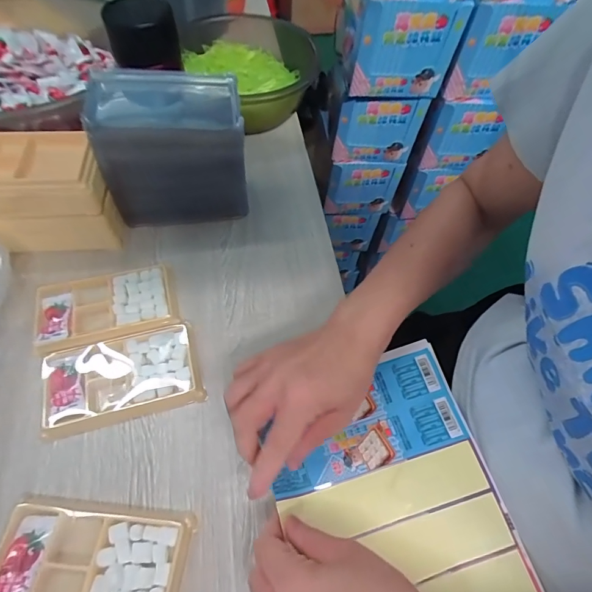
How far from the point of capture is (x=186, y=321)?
1.255 feet

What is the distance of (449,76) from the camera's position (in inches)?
23.78

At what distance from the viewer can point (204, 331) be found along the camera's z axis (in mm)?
380

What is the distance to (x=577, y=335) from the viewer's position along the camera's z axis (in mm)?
222

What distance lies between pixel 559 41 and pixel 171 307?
37.5 centimetres

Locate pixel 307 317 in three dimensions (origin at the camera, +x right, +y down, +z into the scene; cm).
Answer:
(1.2, 2.1, 39.1)

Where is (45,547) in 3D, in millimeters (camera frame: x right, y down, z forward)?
(-182, 182, 278)

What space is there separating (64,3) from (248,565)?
0.799m

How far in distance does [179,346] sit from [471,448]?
27.2 centimetres

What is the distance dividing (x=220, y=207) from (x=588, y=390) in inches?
14.65

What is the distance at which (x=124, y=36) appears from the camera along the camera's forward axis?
0.388 metres

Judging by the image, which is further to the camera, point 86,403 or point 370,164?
point 370,164

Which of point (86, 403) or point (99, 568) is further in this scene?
point (86, 403)

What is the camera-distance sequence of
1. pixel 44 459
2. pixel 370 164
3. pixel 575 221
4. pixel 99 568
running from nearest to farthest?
pixel 575 221 < pixel 99 568 < pixel 44 459 < pixel 370 164

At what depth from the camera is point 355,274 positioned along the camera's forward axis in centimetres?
108.5

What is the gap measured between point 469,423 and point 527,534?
0.083 meters

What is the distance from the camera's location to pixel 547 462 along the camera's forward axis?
0.278 meters

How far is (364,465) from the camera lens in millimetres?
313

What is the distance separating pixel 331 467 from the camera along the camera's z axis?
1.032ft

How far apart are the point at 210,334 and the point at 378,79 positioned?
1.553 ft

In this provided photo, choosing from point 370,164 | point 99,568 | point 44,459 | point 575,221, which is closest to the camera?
point 575,221

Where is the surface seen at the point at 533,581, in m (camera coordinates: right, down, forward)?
(0.174, 0.209, 0.280)

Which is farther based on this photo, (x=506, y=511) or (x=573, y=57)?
(x=506, y=511)
